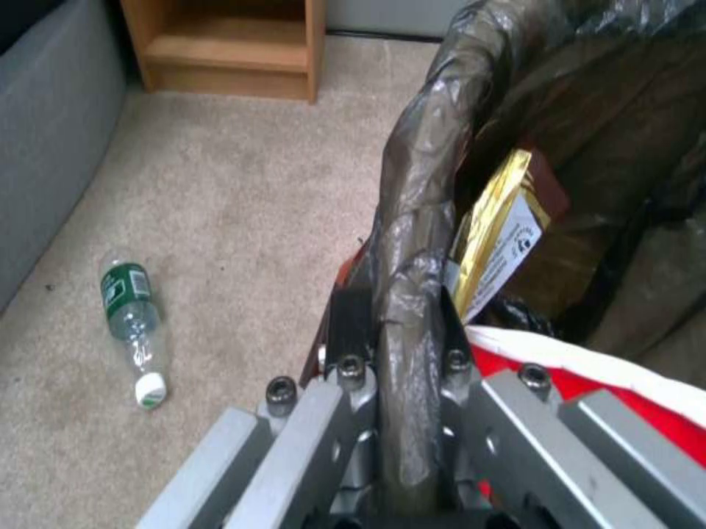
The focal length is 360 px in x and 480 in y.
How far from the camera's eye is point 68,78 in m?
0.62

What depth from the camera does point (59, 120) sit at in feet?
1.98

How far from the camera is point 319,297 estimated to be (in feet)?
1.90

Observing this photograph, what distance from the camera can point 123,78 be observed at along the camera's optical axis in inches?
31.30

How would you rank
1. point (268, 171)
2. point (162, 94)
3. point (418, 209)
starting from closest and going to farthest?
point (418, 209) → point (268, 171) → point (162, 94)

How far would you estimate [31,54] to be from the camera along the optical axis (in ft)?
1.80

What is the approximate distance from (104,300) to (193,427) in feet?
0.61

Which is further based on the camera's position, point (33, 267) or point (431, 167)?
point (33, 267)

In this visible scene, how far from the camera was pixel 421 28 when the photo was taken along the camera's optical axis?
112.9cm

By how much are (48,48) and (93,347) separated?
378 mm

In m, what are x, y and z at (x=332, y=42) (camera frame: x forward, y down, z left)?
(1.105, -0.514, 0.069)

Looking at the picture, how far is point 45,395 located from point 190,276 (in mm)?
213

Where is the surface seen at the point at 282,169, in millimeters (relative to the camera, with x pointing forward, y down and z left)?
(756, -154, 149)

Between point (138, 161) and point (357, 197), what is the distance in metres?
0.45

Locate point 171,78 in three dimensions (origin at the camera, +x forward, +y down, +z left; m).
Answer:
(0.898, -0.353, 0.454)

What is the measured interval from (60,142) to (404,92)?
2.453 ft

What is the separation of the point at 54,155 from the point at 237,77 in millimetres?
423

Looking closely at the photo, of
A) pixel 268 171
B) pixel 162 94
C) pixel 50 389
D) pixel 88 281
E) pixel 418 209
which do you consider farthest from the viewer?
pixel 162 94

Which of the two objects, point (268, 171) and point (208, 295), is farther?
point (268, 171)

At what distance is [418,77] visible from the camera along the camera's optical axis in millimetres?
1019

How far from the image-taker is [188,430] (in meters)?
0.45

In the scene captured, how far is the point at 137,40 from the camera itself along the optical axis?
0.84m
